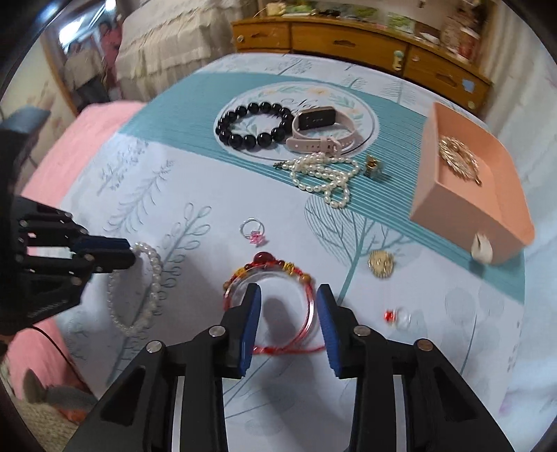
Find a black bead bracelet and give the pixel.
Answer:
(254, 123)

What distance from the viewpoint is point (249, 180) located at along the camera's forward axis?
18.1cm

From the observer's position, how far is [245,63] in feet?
1.139

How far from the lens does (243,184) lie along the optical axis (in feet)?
0.589

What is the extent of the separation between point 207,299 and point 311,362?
3.22 inches

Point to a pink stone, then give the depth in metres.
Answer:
(254,235), 0.157 metres

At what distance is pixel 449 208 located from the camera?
12.1cm

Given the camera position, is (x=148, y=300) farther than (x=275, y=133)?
No

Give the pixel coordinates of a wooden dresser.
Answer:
[348, 38]

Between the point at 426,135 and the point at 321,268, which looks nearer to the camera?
the point at 321,268

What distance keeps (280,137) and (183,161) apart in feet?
0.354

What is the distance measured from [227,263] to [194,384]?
0.104m

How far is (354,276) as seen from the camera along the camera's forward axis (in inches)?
5.50

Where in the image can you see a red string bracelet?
(268, 268)

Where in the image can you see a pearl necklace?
(327, 172)

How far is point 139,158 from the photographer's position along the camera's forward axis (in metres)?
0.218

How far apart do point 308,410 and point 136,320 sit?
0.144 m

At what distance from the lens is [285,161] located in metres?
0.190

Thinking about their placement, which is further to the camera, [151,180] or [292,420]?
[151,180]

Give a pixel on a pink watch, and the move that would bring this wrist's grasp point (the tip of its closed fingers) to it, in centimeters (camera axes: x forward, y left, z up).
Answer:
[317, 130], offset (8.0, -3.1, 15.4)

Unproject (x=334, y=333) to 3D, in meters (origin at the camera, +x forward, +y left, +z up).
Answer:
(0.078, -0.019, -0.038)

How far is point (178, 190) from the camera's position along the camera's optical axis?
0.601 ft

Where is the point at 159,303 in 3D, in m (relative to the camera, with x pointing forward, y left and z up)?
(0.137, 0.098, -0.049)
